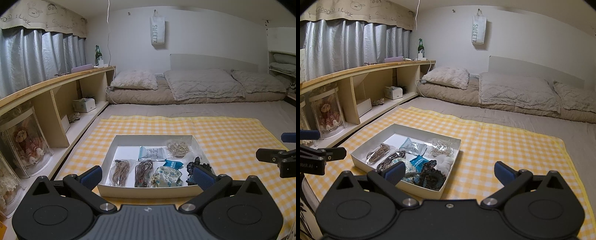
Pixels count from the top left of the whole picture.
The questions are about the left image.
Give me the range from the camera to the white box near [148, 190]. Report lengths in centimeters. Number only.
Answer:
30.3
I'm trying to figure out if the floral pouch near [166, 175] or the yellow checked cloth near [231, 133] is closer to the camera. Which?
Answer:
floral pouch
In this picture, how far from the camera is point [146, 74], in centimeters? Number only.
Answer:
108.1
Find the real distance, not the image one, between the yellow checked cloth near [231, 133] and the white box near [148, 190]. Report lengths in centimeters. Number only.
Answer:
53.7
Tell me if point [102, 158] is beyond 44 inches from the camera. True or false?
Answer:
False.
